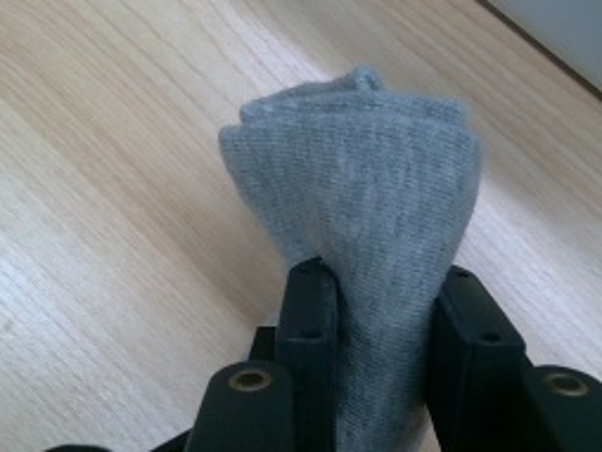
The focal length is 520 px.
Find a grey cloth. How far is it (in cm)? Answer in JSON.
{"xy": [351, 157], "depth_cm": 8.3}
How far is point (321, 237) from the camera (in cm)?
9.2
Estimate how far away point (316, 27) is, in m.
0.146
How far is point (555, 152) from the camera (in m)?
0.150
